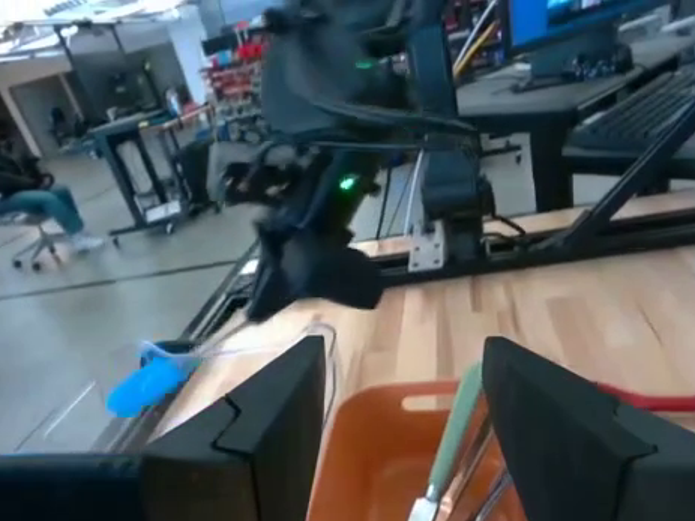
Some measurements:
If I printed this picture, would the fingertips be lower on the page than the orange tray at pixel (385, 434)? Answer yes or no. no
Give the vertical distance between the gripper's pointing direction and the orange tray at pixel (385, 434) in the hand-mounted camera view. 0.21 metres down
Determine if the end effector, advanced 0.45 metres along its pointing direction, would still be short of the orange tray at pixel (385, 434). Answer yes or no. no
